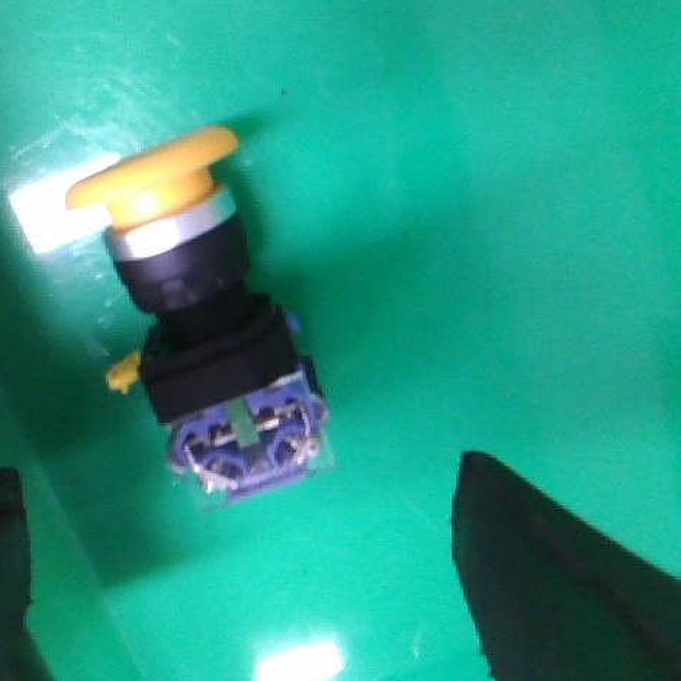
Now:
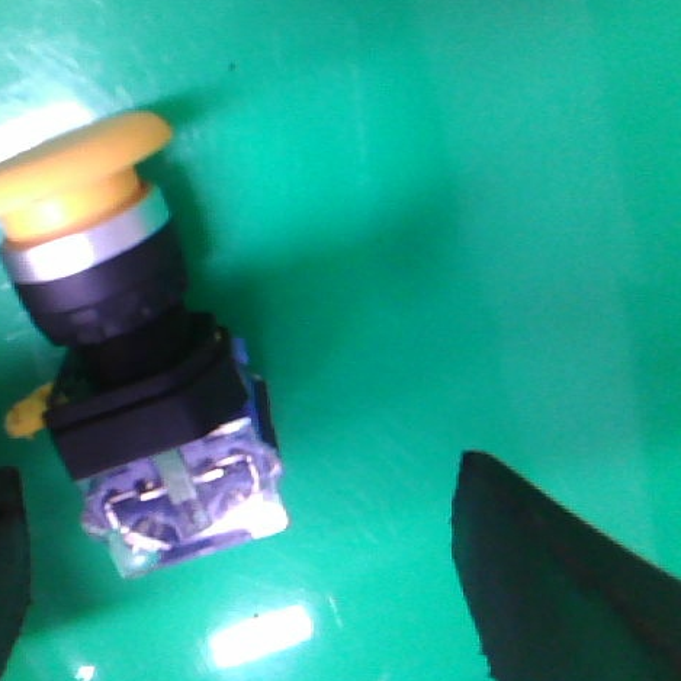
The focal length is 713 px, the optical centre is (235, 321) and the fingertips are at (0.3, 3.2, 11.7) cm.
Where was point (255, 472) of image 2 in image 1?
[307, 419]
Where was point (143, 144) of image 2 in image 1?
[216, 148]
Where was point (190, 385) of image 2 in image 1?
[254, 345]
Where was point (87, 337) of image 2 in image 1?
[173, 303]
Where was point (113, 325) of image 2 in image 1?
[195, 293]
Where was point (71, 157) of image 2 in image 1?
[163, 158]
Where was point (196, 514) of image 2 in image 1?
[258, 457]
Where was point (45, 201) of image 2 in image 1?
[144, 191]
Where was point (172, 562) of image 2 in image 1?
[238, 499]
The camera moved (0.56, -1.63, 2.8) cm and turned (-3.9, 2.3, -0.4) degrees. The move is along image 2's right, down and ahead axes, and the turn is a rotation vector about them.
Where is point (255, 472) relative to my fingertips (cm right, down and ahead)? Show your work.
Match in image 1: (307, 419)
Lens distortion: small
With the camera's turn undone = (307, 419) rotated by (3.9, -2.3, 0.4) degrees = (277, 370)
Shift in y = 370 − 472 = -102 px
Pixels from centre = 370 − 321 = 49 px
Depth = (focal length × move down − pixels from centre × move ahead) ÷ shift = (713 × (-1.63) − 49 × 2.8) ÷ (-102) = (-1162.19 − 137.2) ÷ (-102) = -1299.39 ÷ (-102) = 12.7 cm
Right of the camera = (x − centre x) × depth ÷ focal length = (255 − 235) × 12.7 ÷ 713 = 0.4 cm
Down from the camera = (y − centre y) × depth ÷ focal length = (472 − 321) × 12.7 ÷ 713 = 2.7 cm
Offset = (right, down, depth) − fingertips = (0.4, 2.7, 12.7) − (0.3, 3.2, 11.7) = (0.1, -0.5, 1.0) cm
Between the fingers? maybe
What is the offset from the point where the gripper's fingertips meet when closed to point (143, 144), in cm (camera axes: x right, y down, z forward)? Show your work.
Match in image 1: (216, 148)
Lens distortion: small
With the camera's turn undone = (216, 148) rotated by (3.9, -2.3, 0.4) degrees = (188, 95)
Shift in y = 95 − 144 = -49 px
Pixels from centre = 95 − 321 = -226 px
Depth = (focal length × move down − pixels from centre × move ahead) ÷ shift = (713 × (-1.63) − (-226) × 2.8) ÷ (-49) = (-1162.19 − (-632.8)) ÷ (-49) = -529.39 ÷ (-49) = 10.8 cm
Right of the camera = (x − centre x) × depth ÷ focal length = (143 − 235) × 10.8 ÷ 713 = -1.4 cm
Down from the camera = (y − centre y) × depth ÷ focal length = (144 − 321) × 10.8 ÷ 713 = -2.7 cm
Offset = (right, down, depth) − fingertips = (-1.4, -2.7, 10.8) − (0.3, 3.2, 11.7) = (-1.7, -5.9, -0.9) cm
Between the fingers? no
